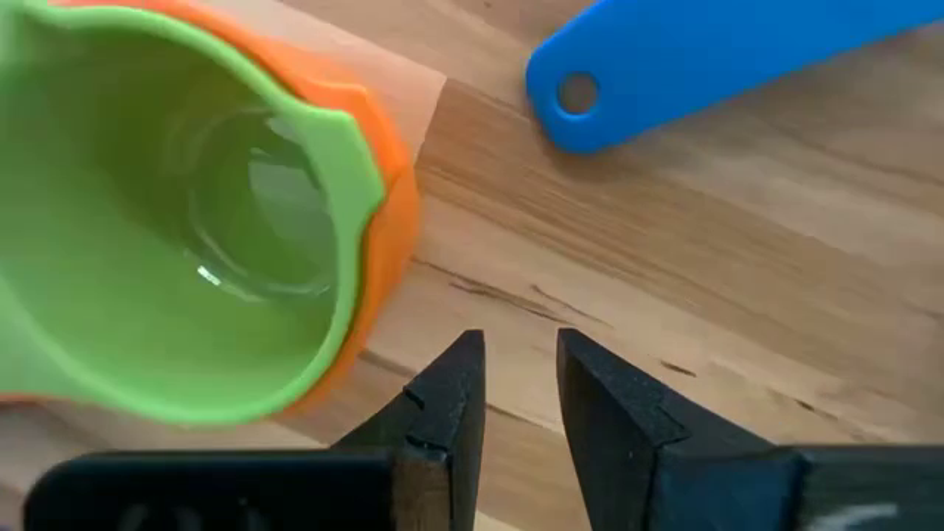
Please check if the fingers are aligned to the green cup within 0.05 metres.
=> no
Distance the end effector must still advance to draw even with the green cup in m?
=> 0.037
